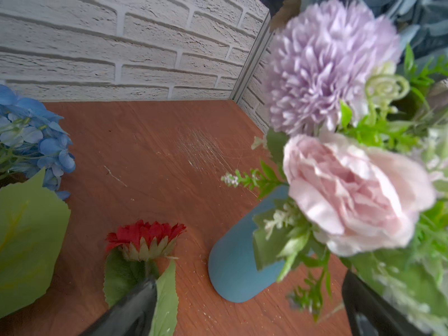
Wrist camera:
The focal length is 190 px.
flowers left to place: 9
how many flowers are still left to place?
9 flowers
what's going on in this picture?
a gripper's dark fingertips are at the bottom edge, over a reddish-brown surface with artificial-looking flowers and a blue vase in front of a white brick-patterned wall.
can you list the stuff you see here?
a blue vase, pink, purple, red and blue flowers, green leaves, a brown surface, a white brick-patterned wall and dark gripper tips.
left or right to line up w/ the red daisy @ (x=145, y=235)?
Left.
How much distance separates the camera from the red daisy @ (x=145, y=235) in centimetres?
22.8 cm.
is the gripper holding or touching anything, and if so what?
nothing clearly in its grip
